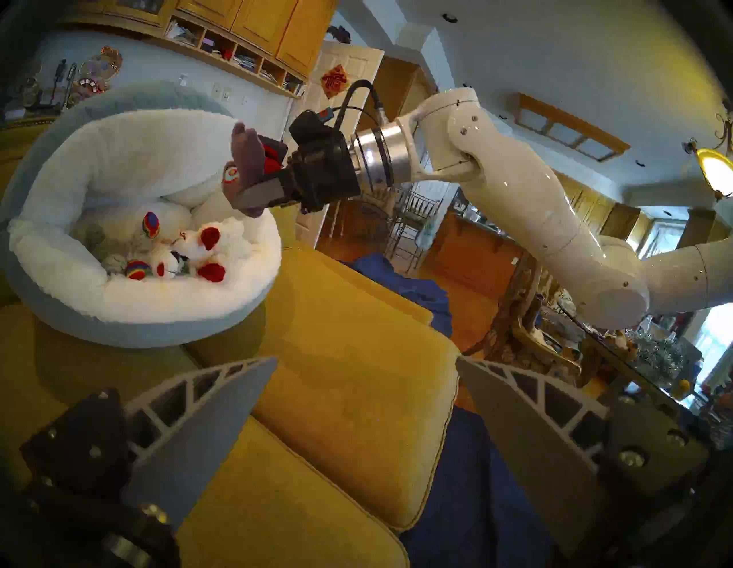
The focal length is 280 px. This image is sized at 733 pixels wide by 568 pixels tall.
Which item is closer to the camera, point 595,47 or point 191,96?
point 191,96

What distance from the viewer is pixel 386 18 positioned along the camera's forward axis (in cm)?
240.1

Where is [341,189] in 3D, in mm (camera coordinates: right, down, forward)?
(-29, -112, 330)

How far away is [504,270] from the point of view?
155.65 inches

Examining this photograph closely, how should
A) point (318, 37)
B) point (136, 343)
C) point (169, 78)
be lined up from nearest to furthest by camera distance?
1. point (136, 343)
2. point (169, 78)
3. point (318, 37)

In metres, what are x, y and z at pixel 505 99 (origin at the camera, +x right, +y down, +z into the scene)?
(2.005, -2.638, 3.596)

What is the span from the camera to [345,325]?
2.106 feet

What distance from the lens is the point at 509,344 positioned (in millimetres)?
1438

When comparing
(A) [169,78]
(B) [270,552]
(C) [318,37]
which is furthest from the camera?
(C) [318,37]

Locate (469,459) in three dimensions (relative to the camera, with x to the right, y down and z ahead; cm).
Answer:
(48.8, 82.9, 121.2)

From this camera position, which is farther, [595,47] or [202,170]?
[595,47]

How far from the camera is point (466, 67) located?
319.9cm

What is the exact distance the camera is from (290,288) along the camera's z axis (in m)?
0.686

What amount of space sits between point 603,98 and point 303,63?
2.986 meters

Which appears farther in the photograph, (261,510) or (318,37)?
(318,37)

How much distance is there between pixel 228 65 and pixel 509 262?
12.984 feet

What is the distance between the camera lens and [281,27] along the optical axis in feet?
5.630

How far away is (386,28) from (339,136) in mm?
3283

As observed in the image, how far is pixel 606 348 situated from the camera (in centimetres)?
118.1

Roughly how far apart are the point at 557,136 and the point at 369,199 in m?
3.158

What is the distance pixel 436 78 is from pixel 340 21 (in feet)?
4.936

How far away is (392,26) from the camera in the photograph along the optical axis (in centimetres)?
253.6

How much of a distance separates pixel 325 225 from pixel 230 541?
11.107 feet
